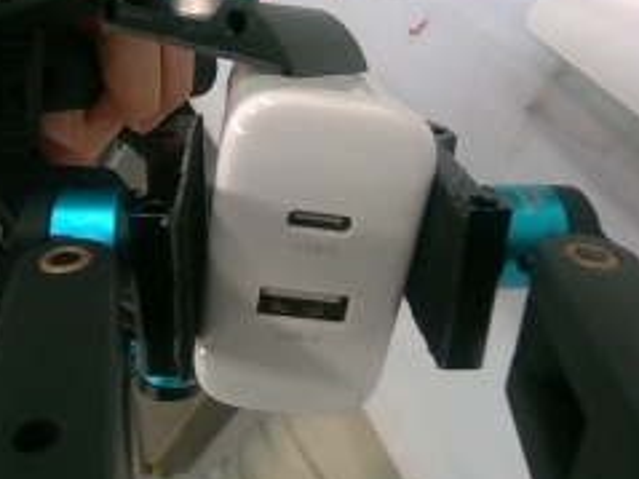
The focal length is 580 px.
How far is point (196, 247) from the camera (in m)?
0.095
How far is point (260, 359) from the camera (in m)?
0.102
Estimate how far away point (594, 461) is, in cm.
5.7
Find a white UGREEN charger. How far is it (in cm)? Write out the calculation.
Location: (324, 153)
Edge pixels: (212, 228), (411, 257)
Size in pixels = sqrt((411 - 212)^2 + (257 - 228)^2) = 201 px
Actual size: about 3.3 cm
Distance from the camera = focal length * actual size / size in pixels = 580 * 3.3 / 201 = 9.5 cm
